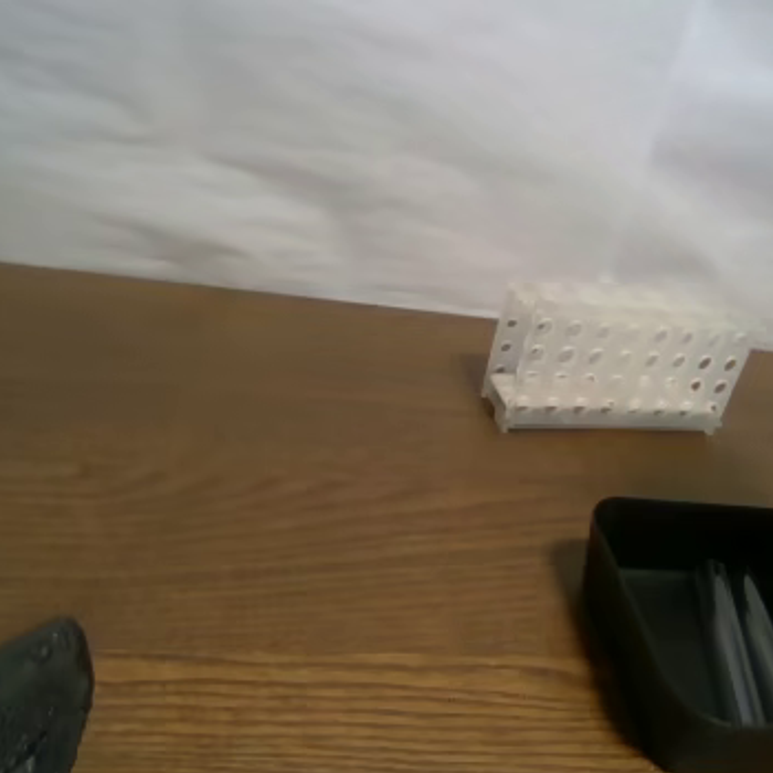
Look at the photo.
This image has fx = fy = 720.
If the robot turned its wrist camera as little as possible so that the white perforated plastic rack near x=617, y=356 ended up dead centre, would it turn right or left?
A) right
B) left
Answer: A
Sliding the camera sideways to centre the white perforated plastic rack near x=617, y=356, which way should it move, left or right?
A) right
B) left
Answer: A
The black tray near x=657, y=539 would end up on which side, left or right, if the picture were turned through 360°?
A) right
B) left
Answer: A
